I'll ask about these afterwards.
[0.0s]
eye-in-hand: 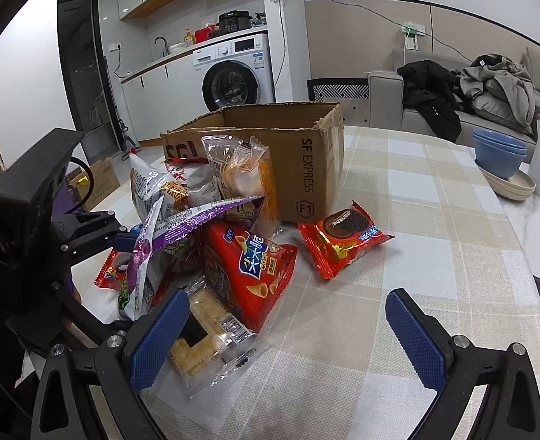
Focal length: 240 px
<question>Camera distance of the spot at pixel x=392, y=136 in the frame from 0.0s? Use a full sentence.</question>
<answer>Measured from the camera, the spot at pixel x=392, y=136 in the frame from 0.0s is 45cm away.</answer>
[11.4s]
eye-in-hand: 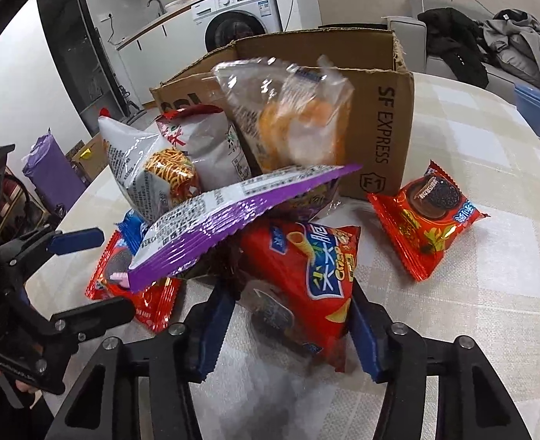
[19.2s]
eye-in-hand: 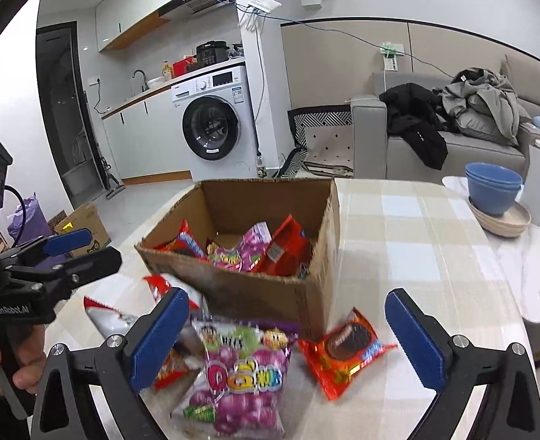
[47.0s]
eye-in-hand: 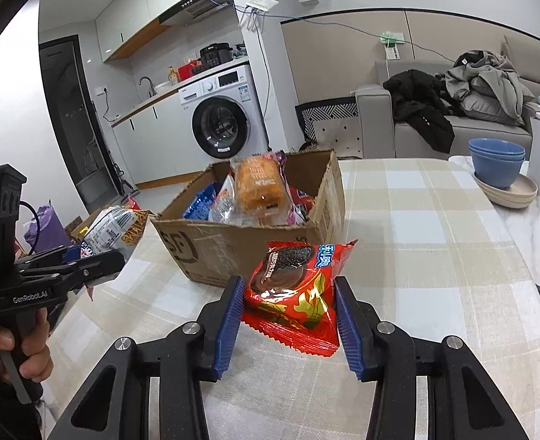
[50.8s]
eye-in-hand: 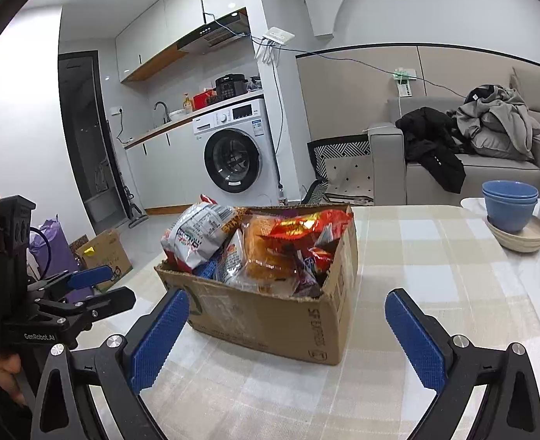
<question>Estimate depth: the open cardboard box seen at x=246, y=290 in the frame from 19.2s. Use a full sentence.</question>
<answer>The estimated depth of the open cardboard box seen at x=246, y=290 in the frame from 19.2s from the camera is 18cm.</answer>
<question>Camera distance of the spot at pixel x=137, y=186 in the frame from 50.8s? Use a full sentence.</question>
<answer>By my estimate, the spot at pixel x=137, y=186 in the frame from 50.8s is 286cm from the camera.</answer>
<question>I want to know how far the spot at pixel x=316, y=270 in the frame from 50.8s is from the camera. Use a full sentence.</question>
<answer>The distance from the camera to the spot at pixel x=316, y=270 in the frame from 50.8s is 24cm.</answer>
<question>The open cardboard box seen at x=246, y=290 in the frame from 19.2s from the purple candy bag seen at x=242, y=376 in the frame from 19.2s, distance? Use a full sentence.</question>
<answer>Going straight from the open cardboard box seen at x=246, y=290 in the frame from 19.2s to the purple candy bag seen at x=242, y=376 in the frame from 19.2s covers 7cm.</answer>
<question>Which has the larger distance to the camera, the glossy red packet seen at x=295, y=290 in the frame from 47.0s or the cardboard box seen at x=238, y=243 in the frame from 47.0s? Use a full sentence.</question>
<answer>Of the glossy red packet seen at x=295, y=290 in the frame from 47.0s and the cardboard box seen at x=238, y=243 in the frame from 47.0s, the one with the larger depth is the cardboard box.</answer>
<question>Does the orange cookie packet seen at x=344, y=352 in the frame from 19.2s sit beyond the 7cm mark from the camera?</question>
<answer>Yes.</answer>
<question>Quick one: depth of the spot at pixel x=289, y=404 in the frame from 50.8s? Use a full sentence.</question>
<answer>The distance from the camera to the spot at pixel x=289, y=404 in the frame from 50.8s comes out to 17cm.</answer>
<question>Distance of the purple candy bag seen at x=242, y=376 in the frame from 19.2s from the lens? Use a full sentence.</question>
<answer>The purple candy bag seen at x=242, y=376 in the frame from 19.2s lies at roughly 15cm from the camera.</answer>
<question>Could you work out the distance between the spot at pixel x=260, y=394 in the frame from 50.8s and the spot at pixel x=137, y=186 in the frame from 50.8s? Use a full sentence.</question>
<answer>A straight line from the spot at pixel x=260, y=394 in the frame from 50.8s to the spot at pixel x=137, y=186 in the frame from 50.8s would be 327cm long.</answer>
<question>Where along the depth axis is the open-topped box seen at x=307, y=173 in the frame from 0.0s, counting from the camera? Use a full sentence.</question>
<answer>In camera coordinates, the open-topped box seen at x=307, y=173 in the frame from 0.0s has a depth of 21cm.</answer>
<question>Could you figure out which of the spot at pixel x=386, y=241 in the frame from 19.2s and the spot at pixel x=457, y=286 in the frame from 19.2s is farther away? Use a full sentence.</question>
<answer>Of the pair the spot at pixel x=386, y=241 in the frame from 19.2s and the spot at pixel x=457, y=286 in the frame from 19.2s, the one farther out is the spot at pixel x=386, y=241 in the frame from 19.2s.</answer>
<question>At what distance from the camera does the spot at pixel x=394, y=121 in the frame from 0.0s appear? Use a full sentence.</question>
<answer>The distance between the lens and the spot at pixel x=394, y=121 in the frame from 0.0s is 115cm.</answer>
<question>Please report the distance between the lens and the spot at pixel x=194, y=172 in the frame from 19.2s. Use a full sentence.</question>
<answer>The spot at pixel x=194, y=172 in the frame from 19.2s has a depth from the camera of 210cm.</answer>
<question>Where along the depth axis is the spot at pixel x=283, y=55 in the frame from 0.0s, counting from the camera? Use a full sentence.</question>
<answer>Along the camera's viewing axis, the spot at pixel x=283, y=55 in the frame from 0.0s is 144cm out.</answer>
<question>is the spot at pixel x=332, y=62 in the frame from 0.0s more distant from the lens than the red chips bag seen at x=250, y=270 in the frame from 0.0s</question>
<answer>Yes.</answer>
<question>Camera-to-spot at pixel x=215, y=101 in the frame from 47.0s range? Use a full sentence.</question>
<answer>Relative to the camera, the spot at pixel x=215, y=101 in the frame from 47.0s sits at a depth of 167cm.</answer>
